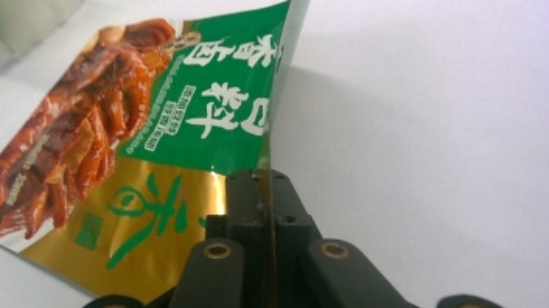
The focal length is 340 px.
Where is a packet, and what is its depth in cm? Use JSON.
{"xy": [95, 195], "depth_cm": 16.6}
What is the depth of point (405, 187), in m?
0.148
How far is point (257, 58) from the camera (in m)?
0.182
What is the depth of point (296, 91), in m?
0.187
